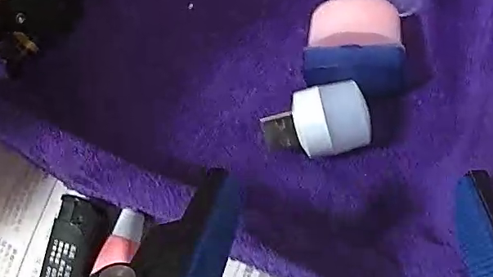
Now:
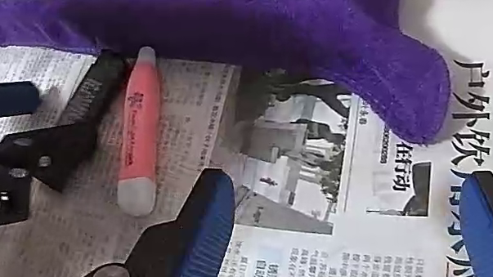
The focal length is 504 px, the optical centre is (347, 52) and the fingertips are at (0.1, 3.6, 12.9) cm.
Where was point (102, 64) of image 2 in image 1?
[71, 220]
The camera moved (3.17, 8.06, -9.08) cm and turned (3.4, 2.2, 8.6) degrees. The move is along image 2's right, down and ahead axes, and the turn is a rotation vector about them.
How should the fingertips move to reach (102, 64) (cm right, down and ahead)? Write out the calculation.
In image 1: (71, 220)
Lens distortion: too large to triangulate
Estimated depth ≈ 24.4 cm
Right of the camera ≈ -12.9 cm
Down from the camera ≈ 0.7 cm
From the fingertips = (right, down, depth) − fingertips = (-12.9, 0.7, 24.4) − (0.1, 3.6, 12.9) = (-13.0, -2.9, 11.5) cm
Between the fingers? no
